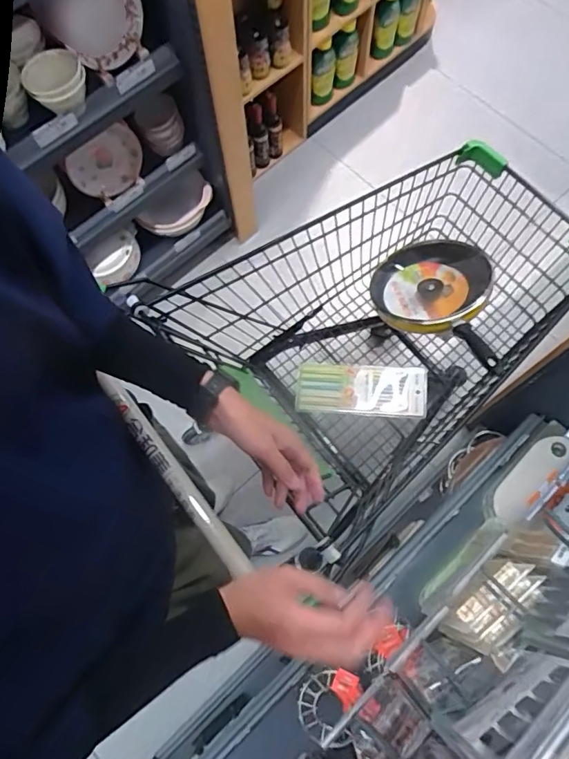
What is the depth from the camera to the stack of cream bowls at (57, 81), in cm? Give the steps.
Opposite edges: (56, 48), (56, 115)
Real size parallel to the image plane ≈ 15.1 cm
Size in the image = 115 − 48 = 67 px
Focal length ≈ 500 px
Depth = focal length × real size / size in the image = 500 × 15.1 / 67 = 112.7 cm
